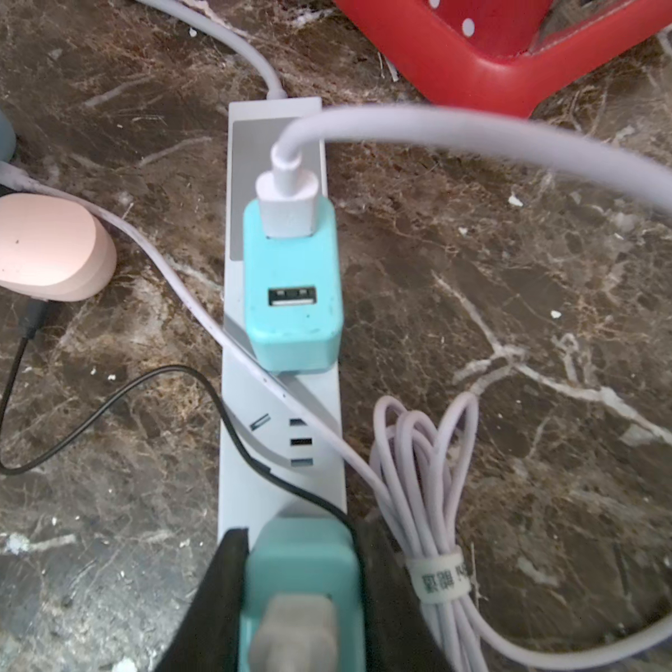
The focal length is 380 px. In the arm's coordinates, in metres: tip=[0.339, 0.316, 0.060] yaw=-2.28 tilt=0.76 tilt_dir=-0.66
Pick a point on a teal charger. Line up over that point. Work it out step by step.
Teal charger: at (298, 582)
Going straight down, the gripper lands at: (305, 548)
Gap right in the image ≈ -0.001 m
Gap up in the image ≈ -0.003 m
Image right, in the arm's axes = (cos(yaw), sin(yaw)) = (cos(-2.28), sin(-2.28)) = (-0.651, -0.759)
Image up, in the arm's axes = (-sin(yaw), cos(yaw)) = (0.759, -0.651)
Move = gap right * image right + gap up * image up = -0.001 * (-0.651, -0.759) + (-0.003) * (0.759, -0.651) = (-0.002, 0.003) m
Target = tip + move = (0.339, 0.316) + (-0.002, 0.003) = (0.337, 0.319) m
Length of the move = sqrt((-0.002)^2 + 0.003^2) = 0.004 m
Lined up already (within 0.02 m)? 0.004 < 0.02, so yes
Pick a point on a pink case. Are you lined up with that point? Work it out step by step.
Pink case: at (37, 251)
Going straight down, the gripper lands at: (305, 548)
Gap right in the image ≈ -0.116 m
Gap up in the image ≈ 0.098 m
Image right, in the arm's axes = (cos(yaw), sin(yaw)) = (cos(-2.28), sin(-2.28)) = (-0.651, -0.759)
Image up, in the arm's axes = (-sin(yaw), cos(yaw)) = (0.759, -0.651)
Move = gap right * image right + gap up * image up = -0.116 * (-0.651, -0.759) + 0.098 * (0.759, -0.651) = (0.150, 0.024) m
Target = tip + move = (0.339, 0.316) + (0.150, 0.024) = (0.489, 0.340) m
Length of the move = sqrt(0.150^2 + 0.024^2) = 0.152 m
Lined up (within 0.02 m)? 0.152 >= 0.02, so no
